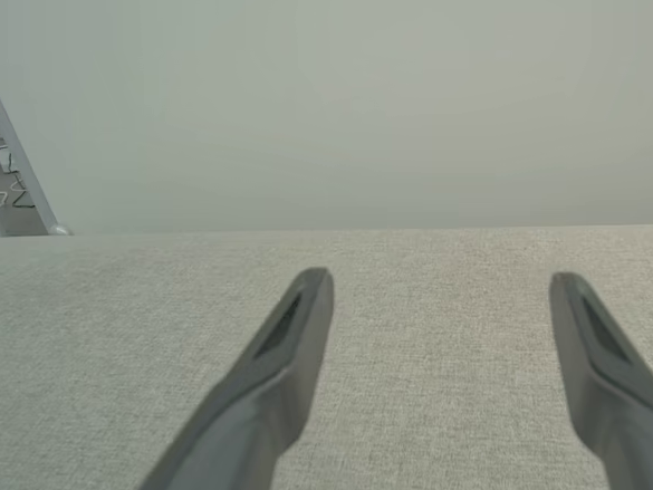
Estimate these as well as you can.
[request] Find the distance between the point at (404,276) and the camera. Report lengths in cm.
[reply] It's about 38.3 cm away.
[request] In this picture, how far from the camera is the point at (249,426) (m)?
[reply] Estimated at 0.077 m.
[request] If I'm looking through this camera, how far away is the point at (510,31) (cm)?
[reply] Depth: 53.9 cm.
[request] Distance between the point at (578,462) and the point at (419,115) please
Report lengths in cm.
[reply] Just about 46.7 cm.
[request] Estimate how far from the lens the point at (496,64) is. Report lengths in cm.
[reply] The camera is 56.1 cm from the point at (496,64).
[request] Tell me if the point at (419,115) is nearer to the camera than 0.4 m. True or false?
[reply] false
